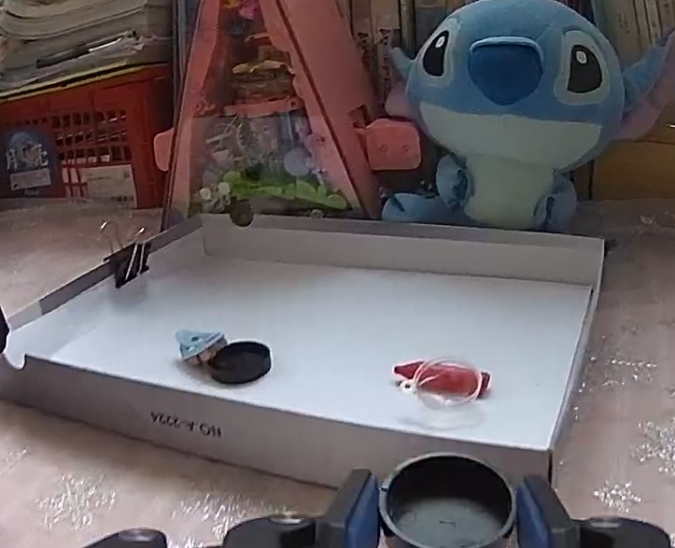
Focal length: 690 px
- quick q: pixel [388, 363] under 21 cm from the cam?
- No.
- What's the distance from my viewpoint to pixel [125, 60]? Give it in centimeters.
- About 58.9 cm.
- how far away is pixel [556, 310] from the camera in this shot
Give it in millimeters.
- About 392 mm.
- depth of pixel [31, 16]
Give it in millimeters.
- About 627 mm.
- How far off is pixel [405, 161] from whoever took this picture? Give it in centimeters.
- About 50.4 cm.
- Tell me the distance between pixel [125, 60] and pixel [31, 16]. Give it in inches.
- About 5.8 in.
